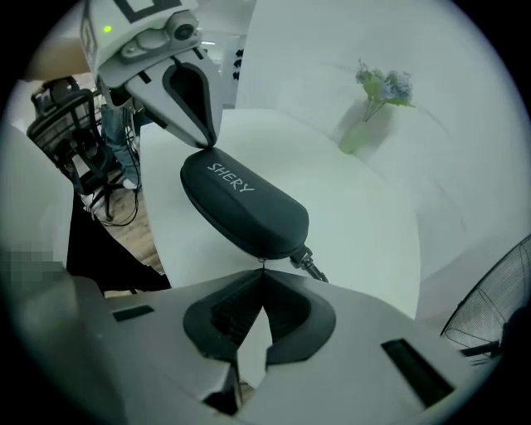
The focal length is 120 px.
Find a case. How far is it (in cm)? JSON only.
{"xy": [246, 208], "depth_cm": 11.7}
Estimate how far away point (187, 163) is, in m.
0.132
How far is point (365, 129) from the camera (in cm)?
29.9
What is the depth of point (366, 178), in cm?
31.2
